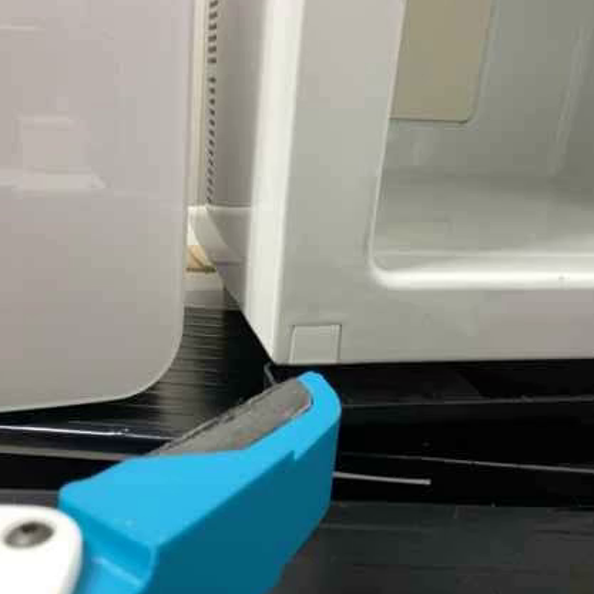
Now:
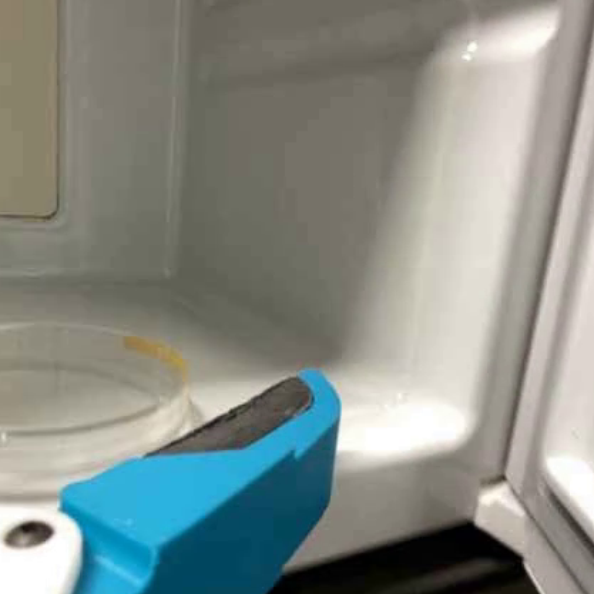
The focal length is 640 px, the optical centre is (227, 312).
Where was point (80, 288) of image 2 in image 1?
[481, 181]
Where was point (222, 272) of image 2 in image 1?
out of view
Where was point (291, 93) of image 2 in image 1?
out of view
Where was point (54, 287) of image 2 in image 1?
[460, 179]
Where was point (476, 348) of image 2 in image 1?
out of view
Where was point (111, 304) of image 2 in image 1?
[516, 192]
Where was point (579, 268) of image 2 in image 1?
out of view
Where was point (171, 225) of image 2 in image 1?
[562, 129]
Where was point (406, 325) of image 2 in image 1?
out of view
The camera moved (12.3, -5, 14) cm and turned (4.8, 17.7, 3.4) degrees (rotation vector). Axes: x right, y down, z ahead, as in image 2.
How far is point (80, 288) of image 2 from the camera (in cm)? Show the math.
In image 1: (481, 181)
Lens distortion: small
Corrected for the turn = (481, 181) rotated by (-4.8, -17.7, -3.4) degrees = (263, 235)
Shift in x = 263 − 80 = 183 px
Pixels from centre = 263 − 227 = 36 px
Depth = (focal length × move right − pixels from centre × move ahead) ÷ shift = (640 × 12.3 − 36 × 14) ÷ 183 = (7872 − 504) ÷ 183 = 7368 ÷ 183 = 40.3 cm
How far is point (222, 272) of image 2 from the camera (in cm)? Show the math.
In image 1: out of view, so can't triangulate
Depth by eye ≈ 39.5 cm
